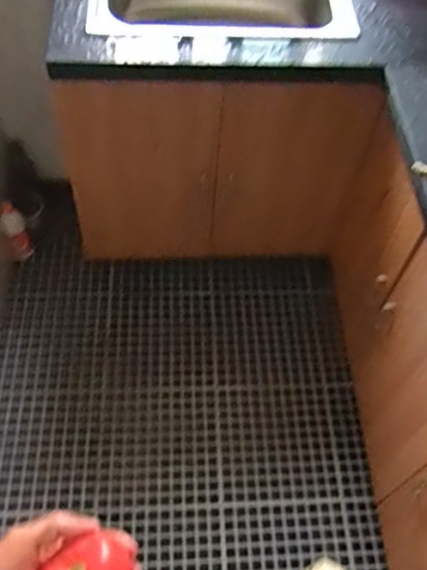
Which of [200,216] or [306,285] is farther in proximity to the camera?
[306,285]

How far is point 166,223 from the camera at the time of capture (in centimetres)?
156.8

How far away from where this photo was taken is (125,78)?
1.122 m

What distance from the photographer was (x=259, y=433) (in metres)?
1.510

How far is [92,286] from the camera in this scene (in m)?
1.691

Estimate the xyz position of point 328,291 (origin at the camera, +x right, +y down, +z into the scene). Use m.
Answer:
(0.329, 0.016, 1.693)

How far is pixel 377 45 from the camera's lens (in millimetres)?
1131

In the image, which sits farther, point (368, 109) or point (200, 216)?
point (200, 216)

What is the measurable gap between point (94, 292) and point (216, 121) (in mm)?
672

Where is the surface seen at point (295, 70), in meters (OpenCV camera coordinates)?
(0.159, -0.416, 1.128)

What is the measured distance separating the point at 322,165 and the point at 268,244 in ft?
1.052

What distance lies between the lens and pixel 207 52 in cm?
115.7

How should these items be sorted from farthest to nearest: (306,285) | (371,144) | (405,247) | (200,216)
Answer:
1. (306,285)
2. (200,216)
3. (371,144)
4. (405,247)

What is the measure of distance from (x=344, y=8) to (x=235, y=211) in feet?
1.759

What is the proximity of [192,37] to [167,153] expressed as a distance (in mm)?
263

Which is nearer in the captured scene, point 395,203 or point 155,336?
point 395,203

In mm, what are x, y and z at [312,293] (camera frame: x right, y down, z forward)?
(284, 24, 1703)

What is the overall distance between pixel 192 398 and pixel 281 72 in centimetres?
84.2

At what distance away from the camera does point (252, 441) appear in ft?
4.939

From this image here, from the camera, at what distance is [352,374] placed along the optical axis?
1.509 m

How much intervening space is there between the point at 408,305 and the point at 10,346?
1037 mm

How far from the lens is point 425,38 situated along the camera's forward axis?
44.91 inches

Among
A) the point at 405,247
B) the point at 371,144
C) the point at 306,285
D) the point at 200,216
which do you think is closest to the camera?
the point at 405,247
